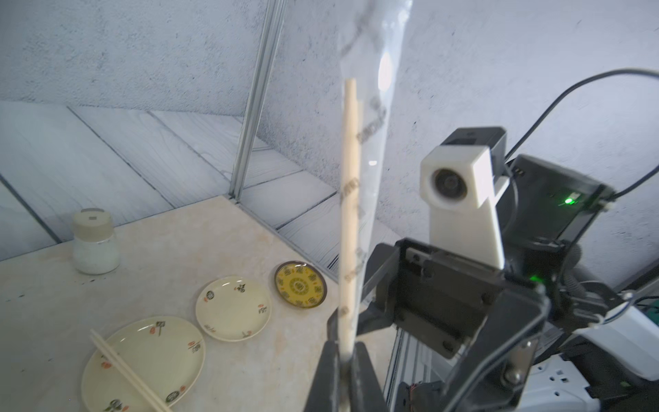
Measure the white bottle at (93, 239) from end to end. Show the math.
Actual span ≈ 11.6 cm
Edge pixels: (91, 208), (97, 274)
Span in the image = √((97 − 91)² + (274 − 208)²) = 66 px
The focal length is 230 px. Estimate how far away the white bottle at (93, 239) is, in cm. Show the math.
Depth = focal length × actual span ÷ span in the image = 230 × 11.6 ÷ 66 = 40.4 cm
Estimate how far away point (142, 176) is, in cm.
53.9
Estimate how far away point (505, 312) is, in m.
0.121
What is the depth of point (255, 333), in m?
0.472
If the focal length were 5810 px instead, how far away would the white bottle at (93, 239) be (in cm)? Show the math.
Depth = focal length × actual span ÷ span in the image = 5810 × 11.6 ÷ 66 = 1021.2 cm
